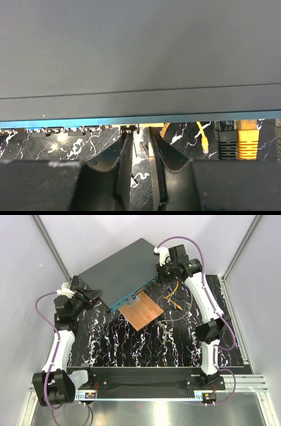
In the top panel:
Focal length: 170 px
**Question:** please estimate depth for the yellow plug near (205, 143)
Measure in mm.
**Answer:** 409 mm.

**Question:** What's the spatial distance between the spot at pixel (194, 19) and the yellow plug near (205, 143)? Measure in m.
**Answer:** 0.355 m.

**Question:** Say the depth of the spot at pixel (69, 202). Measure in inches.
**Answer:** 1.2 in.

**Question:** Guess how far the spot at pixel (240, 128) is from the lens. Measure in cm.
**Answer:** 11.6 cm.

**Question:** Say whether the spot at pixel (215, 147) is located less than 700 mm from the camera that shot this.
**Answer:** Yes.

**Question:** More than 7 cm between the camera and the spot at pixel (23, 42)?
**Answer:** Yes.

